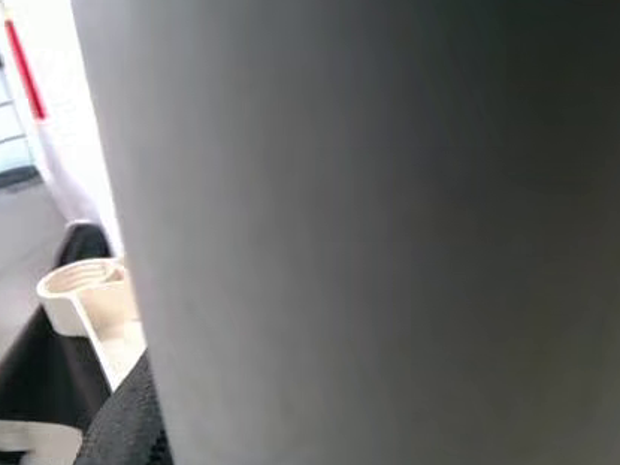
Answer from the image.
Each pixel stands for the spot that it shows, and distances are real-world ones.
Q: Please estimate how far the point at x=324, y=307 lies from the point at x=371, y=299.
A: The Euclidean distance from the point at x=324, y=307 to the point at x=371, y=299 measures 4 mm.
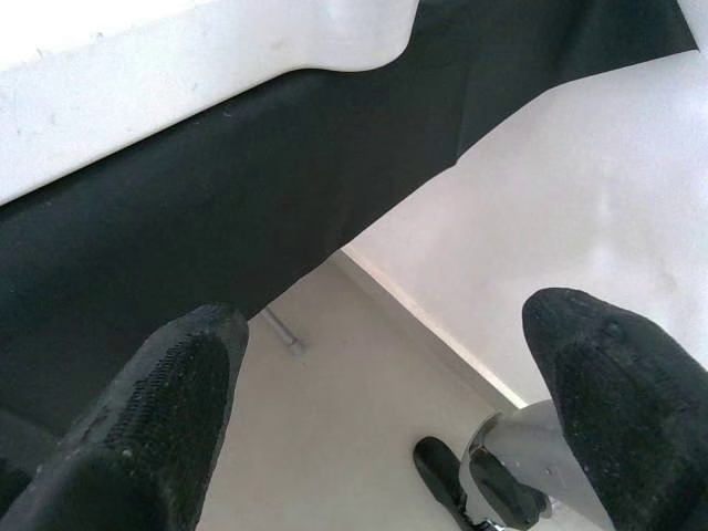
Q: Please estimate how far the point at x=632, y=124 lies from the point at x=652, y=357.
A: The Euclidean distance from the point at x=632, y=124 to the point at x=652, y=357 measures 402 mm.
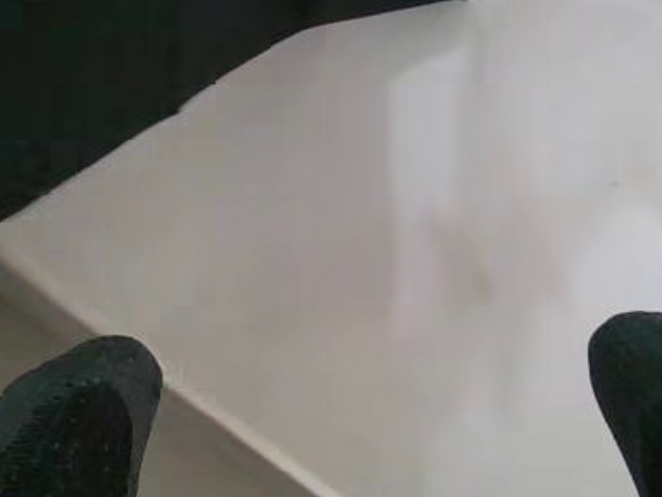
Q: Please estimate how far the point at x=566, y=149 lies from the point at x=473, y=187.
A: The Euclidean distance from the point at x=566, y=149 to the point at x=473, y=187 measures 74 mm.
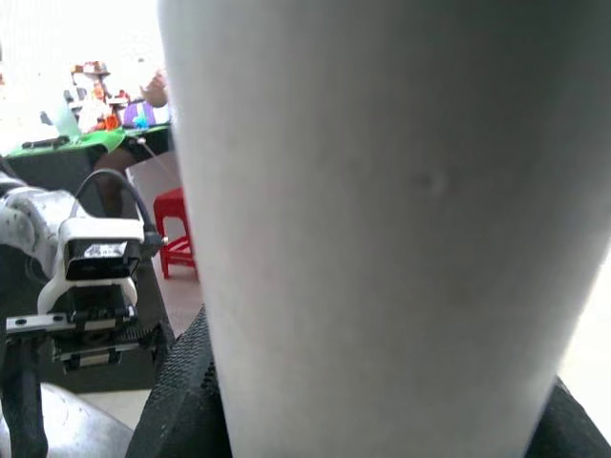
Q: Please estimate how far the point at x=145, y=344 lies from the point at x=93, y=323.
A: The Euclidean distance from the point at x=145, y=344 to the point at x=93, y=323 measures 39 mm.
